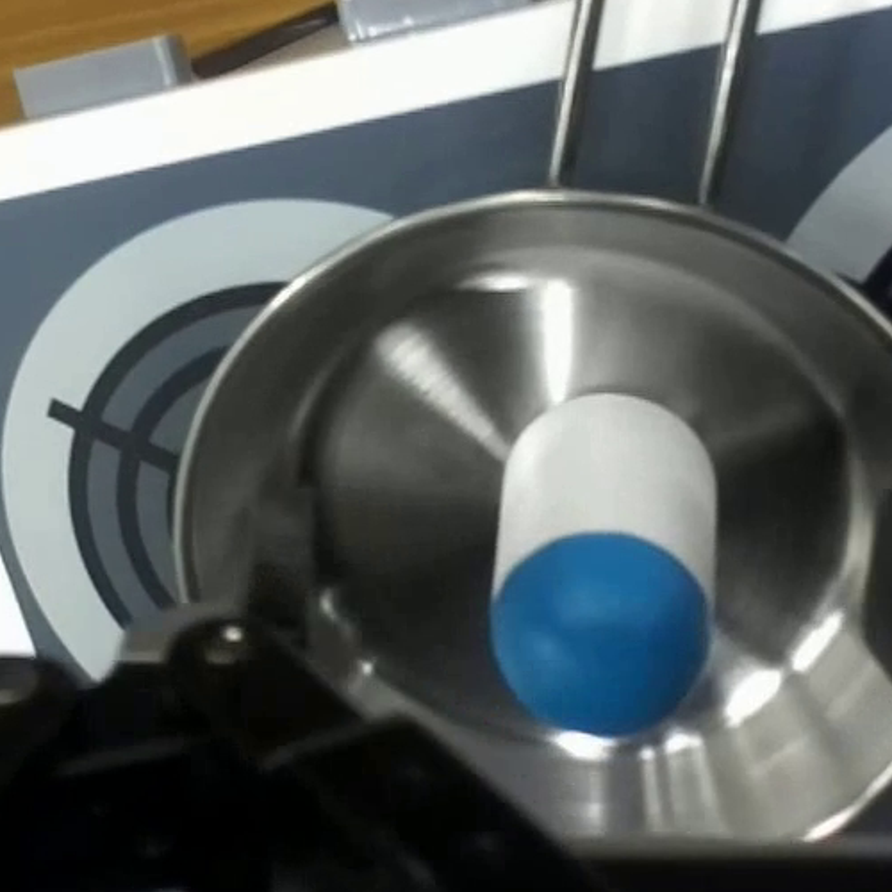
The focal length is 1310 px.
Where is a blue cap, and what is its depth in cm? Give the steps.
Position in the image: (603, 609)
Edge pixels: (599, 532), (599, 734)
Apparent span = 734 - 532 = 202 px
Real span ≈ 2.7 cm
Distance from the camera = focal length × real span / apparent span = 1310 × 2.7 / 202 = 17.5 cm
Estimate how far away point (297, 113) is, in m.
0.201
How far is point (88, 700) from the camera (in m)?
0.117
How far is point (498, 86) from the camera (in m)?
0.192
